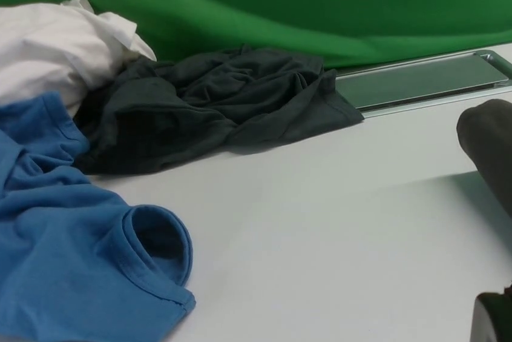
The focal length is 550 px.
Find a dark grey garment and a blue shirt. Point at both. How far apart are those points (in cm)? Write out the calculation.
Dark grey garment: at (244, 96), depth ~ 51.6 cm
Blue shirt: at (64, 261), depth ~ 33.9 cm
Gap across the image ~ 16.1 cm
Depth gap = 51.6 - 33.9 = 17.7 cm
Straight-line distance = sqrt(gap across the image**2 + depth gap**2) = sqrt(16.1**2 + 17.7**2) = 23.9 cm
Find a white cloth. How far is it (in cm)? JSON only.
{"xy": [5, 53], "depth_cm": 46.1}
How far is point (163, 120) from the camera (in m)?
0.481
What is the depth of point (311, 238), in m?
0.391
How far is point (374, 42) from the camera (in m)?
0.634
